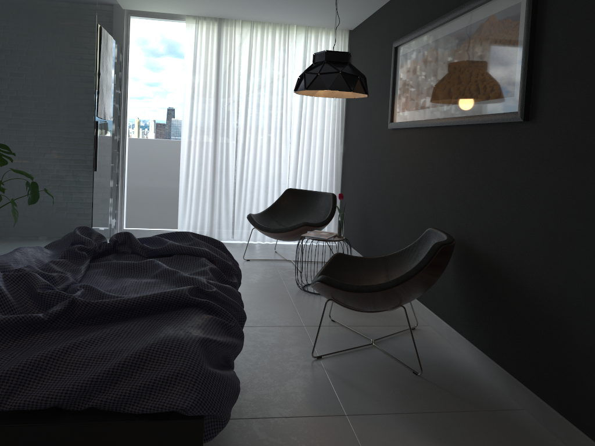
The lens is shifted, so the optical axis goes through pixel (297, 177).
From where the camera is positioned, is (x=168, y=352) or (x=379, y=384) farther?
(x=379, y=384)

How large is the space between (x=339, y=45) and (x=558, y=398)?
14.6ft

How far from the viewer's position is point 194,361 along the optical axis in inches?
63.2

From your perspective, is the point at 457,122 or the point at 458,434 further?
the point at 457,122

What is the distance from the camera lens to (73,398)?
1.51 m

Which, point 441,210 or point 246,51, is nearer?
point 441,210

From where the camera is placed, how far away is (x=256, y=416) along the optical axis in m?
2.19

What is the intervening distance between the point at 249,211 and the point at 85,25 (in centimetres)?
256

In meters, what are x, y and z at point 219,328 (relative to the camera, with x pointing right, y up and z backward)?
(-0.29, -0.57, -1.92)

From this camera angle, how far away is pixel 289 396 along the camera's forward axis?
238cm

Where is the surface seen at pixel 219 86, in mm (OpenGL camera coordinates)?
(-867, 1010, -5694)

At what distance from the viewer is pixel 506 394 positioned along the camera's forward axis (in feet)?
8.27

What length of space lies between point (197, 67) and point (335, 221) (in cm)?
236

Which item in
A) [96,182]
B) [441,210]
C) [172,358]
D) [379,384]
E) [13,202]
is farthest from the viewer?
[96,182]

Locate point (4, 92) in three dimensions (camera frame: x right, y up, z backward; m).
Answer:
(-2.46, 0.72, -4.32)

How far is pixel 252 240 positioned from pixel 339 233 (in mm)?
2032

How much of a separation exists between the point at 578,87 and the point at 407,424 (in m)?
1.59

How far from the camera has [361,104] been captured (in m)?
5.32

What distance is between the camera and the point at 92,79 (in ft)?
14.5

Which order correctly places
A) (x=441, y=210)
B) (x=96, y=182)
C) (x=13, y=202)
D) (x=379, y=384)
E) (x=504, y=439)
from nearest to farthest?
(x=504, y=439) → (x=379, y=384) → (x=441, y=210) → (x=13, y=202) → (x=96, y=182)

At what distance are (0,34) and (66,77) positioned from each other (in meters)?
0.62

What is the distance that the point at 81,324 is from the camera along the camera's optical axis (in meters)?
1.81

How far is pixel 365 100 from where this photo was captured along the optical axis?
5160 millimetres
